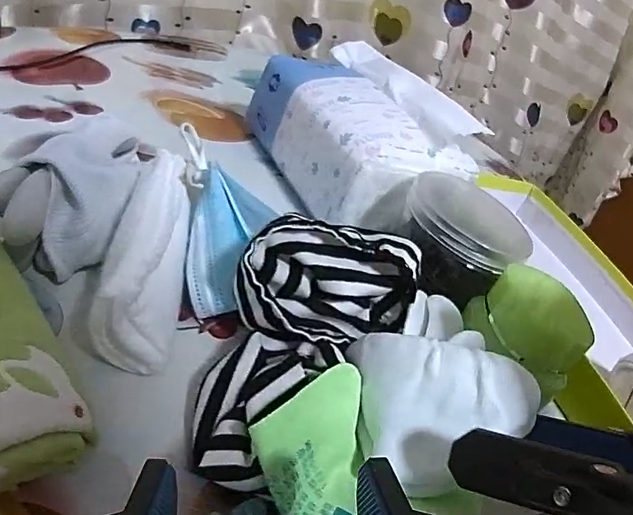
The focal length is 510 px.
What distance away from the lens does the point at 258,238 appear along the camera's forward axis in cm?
17.9

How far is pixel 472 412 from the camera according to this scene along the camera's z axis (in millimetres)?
156

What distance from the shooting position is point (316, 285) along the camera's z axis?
18.5 centimetres

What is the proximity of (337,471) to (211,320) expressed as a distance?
0.271ft

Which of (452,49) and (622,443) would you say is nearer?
(622,443)

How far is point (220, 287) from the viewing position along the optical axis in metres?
0.20

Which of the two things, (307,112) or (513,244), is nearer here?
(513,244)

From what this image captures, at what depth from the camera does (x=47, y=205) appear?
168 millimetres

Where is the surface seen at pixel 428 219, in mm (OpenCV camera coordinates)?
(52, -18, 230)

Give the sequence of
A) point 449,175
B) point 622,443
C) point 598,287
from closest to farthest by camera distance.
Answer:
point 622,443 → point 449,175 → point 598,287

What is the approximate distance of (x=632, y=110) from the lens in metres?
0.86

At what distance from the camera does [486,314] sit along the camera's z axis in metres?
0.21

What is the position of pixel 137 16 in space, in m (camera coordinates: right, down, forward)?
(-0.212, -0.311, 0.560)

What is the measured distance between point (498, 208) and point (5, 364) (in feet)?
0.79

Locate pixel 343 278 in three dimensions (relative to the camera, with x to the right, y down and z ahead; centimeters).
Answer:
(1.0, 0.7, 18.7)

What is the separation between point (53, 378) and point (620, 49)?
3.653 ft

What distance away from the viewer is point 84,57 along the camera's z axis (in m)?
0.39

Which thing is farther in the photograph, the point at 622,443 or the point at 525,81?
the point at 525,81

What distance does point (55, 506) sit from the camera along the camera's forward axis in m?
0.12

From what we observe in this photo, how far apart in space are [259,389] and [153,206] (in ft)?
0.26

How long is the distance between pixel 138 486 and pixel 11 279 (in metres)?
0.09

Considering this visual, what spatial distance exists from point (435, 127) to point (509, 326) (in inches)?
5.00

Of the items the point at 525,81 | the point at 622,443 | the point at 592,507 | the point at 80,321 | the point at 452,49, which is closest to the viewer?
the point at 592,507
